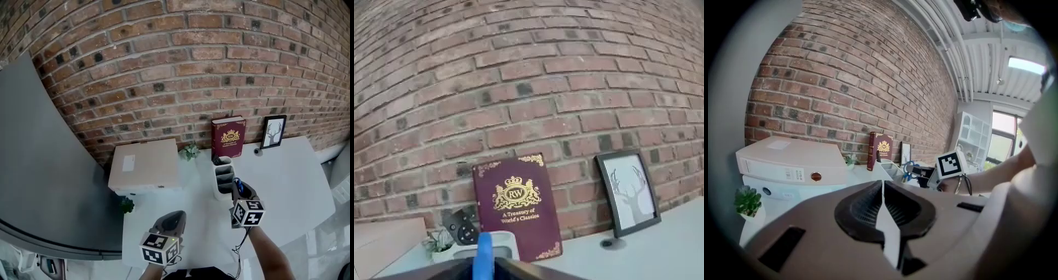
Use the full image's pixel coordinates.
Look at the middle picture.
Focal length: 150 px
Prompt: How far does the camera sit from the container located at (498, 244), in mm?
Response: 170 mm

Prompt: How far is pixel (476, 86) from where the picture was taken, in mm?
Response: 414 mm

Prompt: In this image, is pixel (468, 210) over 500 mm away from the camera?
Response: No

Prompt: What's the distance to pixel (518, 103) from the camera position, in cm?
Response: 41.7 cm

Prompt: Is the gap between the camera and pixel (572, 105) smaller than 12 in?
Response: No

